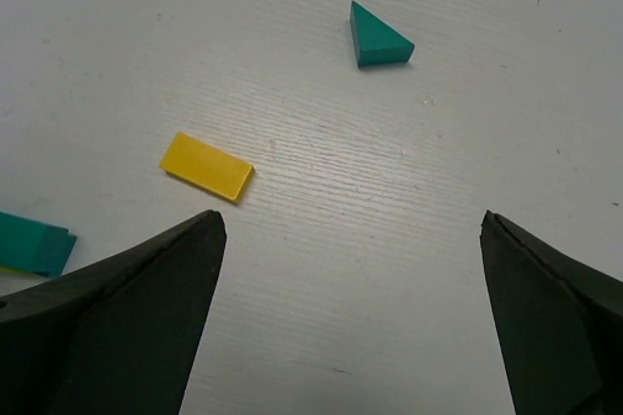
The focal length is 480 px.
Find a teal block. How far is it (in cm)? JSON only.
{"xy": [381, 46], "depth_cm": 29.9}
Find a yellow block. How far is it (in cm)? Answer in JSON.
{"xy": [192, 160], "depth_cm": 28.6}
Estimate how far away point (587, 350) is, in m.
0.08
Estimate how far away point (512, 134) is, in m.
0.32
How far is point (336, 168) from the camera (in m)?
0.31
